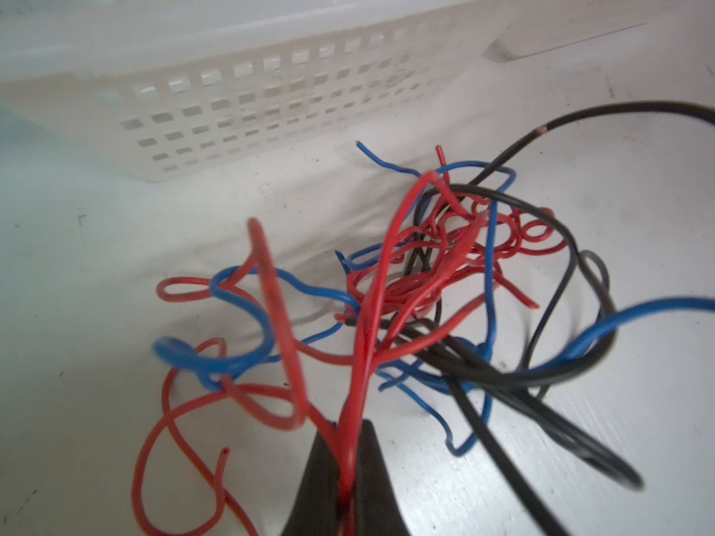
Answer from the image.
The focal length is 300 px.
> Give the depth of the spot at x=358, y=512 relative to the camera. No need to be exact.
approximately 6 cm
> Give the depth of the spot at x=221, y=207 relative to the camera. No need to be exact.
approximately 17 cm
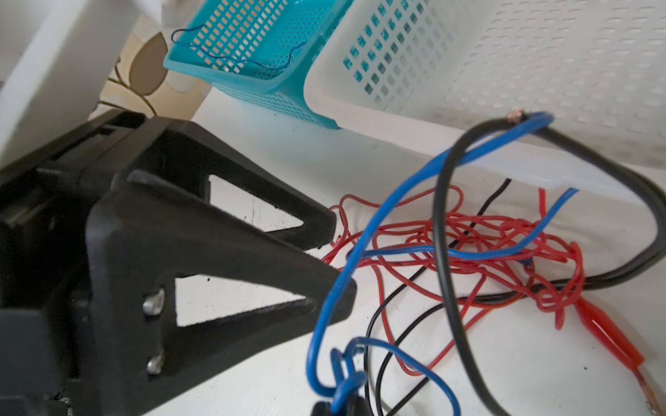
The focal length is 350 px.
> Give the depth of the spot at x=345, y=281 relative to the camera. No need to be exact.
approximately 11 cm
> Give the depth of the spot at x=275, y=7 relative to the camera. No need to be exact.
approximately 60 cm
